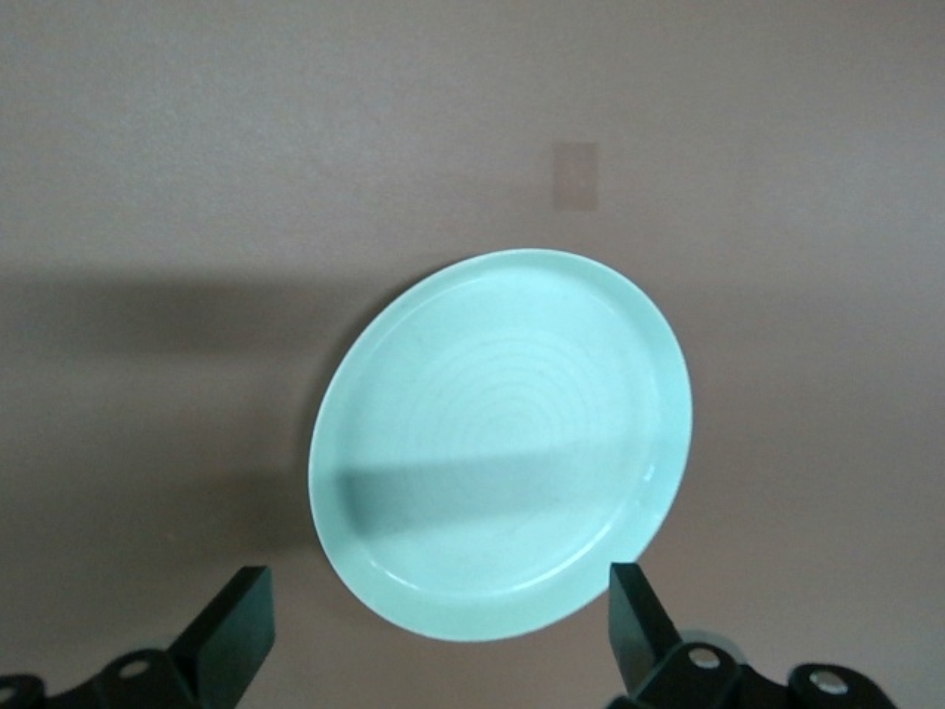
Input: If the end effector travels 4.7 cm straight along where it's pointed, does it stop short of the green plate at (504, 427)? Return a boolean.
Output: True
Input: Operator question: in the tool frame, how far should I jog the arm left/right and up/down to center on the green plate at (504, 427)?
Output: Right: 2.3 cm, then up: 2.2 cm
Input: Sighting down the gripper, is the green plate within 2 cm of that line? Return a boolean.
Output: False
